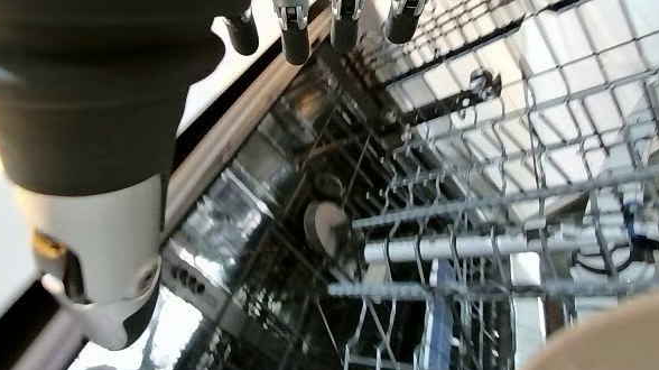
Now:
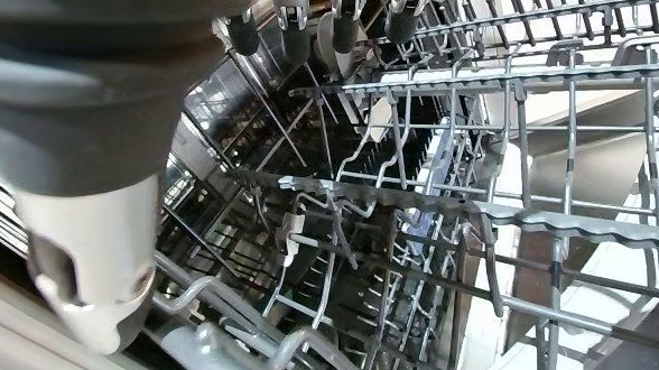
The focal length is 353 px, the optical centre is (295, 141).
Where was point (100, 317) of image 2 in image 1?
on the gripper
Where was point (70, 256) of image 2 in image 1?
on the gripper
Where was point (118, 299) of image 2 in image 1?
on the gripper
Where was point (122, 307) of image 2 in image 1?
on the gripper
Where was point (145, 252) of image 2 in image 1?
on the gripper
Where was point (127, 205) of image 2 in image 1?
on the gripper
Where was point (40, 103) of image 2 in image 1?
on the gripper
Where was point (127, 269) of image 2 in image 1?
on the gripper
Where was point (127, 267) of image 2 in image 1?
on the gripper
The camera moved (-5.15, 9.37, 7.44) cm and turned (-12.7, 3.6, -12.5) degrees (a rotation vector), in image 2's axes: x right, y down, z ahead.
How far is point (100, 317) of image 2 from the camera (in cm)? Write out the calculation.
In image 1: it moves with the camera, so can't triangulate
Depth: about 7.5 cm
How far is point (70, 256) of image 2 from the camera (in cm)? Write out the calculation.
In image 1: it moves with the camera, so can't triangulate
Depth: about 6.3 cm
